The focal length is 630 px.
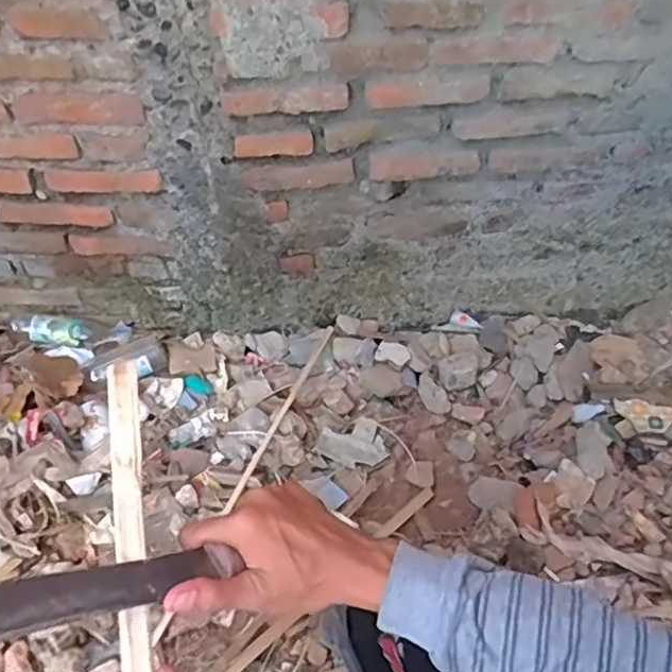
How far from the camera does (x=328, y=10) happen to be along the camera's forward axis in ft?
3.393

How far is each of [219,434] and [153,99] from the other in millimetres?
617

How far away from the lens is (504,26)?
3.579 ft

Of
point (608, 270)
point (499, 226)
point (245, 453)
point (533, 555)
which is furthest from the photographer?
point (608, 270)

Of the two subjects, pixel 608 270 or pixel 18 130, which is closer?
pixel 18 130

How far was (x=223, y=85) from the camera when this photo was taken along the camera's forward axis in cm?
108.5

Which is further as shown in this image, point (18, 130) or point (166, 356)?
point (166, 356)

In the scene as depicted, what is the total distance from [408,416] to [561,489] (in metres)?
0.337

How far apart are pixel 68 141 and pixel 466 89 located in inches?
28.43

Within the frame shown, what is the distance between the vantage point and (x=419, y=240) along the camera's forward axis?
135.9 centimetres

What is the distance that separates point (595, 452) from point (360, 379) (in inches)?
19.60

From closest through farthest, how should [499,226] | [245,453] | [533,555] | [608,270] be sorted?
[533,555]
[245,453]
[499,226]
[608,270]

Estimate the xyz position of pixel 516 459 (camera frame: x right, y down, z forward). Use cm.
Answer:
(36.1, 24.7, 123.9)

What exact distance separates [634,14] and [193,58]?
0.755 metres

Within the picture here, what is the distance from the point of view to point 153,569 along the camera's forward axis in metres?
0.406

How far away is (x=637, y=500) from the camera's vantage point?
3.799 ft

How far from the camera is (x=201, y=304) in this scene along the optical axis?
136.5cm

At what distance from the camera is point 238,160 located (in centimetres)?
117.8

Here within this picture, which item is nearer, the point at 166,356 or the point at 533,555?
the point at 533,555

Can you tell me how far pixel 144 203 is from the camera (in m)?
1.217

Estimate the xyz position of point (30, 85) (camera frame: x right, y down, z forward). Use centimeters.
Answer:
(-51.4, -42.2, 107.6)

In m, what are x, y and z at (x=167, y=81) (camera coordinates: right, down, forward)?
(-0.284, -0.429, 1.071)

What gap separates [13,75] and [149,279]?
437 mm
